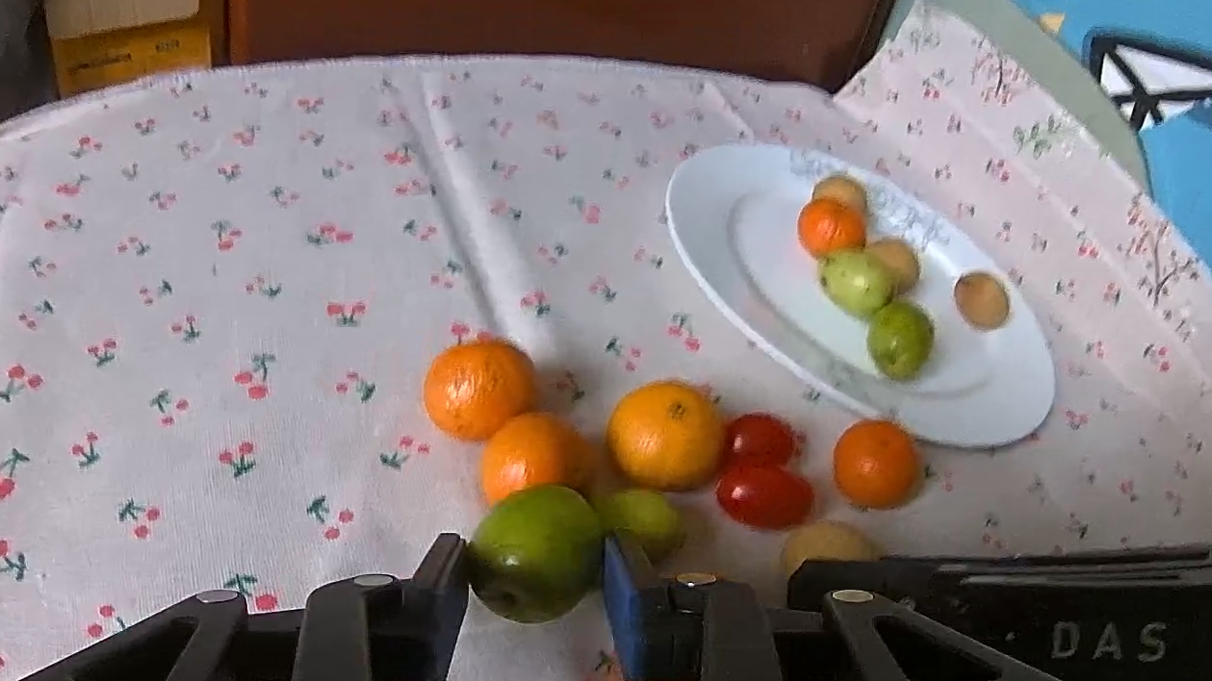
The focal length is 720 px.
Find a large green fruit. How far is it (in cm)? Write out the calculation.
Pixel: (537, 551)
Opposite edges: (485, 603), (588, 504)
Size in pixels = sqrt((588 - 485)^2 + (603 - 504)^2) = 143 px
Physical size: about 3.0 cm
Depth = focal length * physical size / size in pixels = 720 * 3.0 / 143 = 15.1 cm
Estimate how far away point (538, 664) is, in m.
0.164
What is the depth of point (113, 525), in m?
0.164
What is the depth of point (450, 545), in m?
0.137
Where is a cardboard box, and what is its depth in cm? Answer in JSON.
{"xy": [119, 0], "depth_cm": 38.3}
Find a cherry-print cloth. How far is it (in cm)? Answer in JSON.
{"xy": [163, 316], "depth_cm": 21.8}
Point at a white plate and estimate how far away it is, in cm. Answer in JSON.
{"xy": [734, 199], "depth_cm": 32.0}
